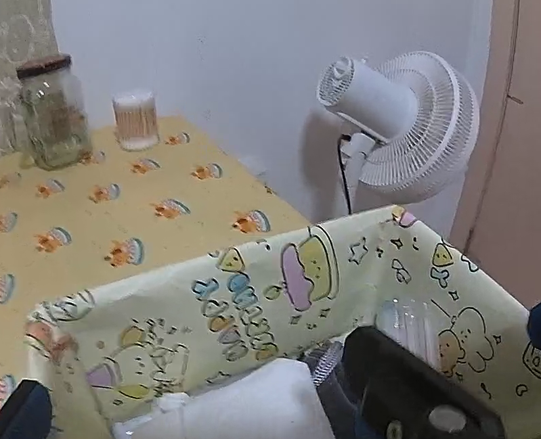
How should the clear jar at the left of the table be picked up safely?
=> Grip it gently but firmly around its body and keep it upright, since it may be breakable.
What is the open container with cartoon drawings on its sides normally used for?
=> It is normally used for storing and carrying small household items.
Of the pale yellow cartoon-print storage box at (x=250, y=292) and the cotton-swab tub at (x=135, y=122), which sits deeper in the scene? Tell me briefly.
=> The cotton-swab tub is the more distant one.
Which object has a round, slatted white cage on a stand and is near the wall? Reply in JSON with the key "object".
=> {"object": "electric fan"}
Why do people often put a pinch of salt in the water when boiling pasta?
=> They add salt so that the pasta takes on flavour as it cooks.
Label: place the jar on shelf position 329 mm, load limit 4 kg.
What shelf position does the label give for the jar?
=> The label gives a shelf position of 329 mm.
